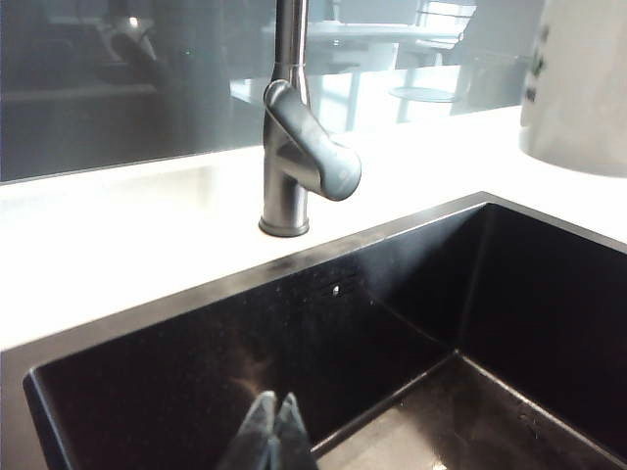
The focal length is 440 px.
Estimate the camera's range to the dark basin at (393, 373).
The camera is 48.6 cm from the dark basin at (393, 373).
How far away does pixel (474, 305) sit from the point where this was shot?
Depth: 53.1 cm.
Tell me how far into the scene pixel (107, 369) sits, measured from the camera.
Roughly 26.3 cm from the viewpoint.
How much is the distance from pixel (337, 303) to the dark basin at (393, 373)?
That's roughly 15.3 cm.
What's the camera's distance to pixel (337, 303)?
38.3 cm from the camera.
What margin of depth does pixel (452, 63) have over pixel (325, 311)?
Around 21.9 cm deeper.
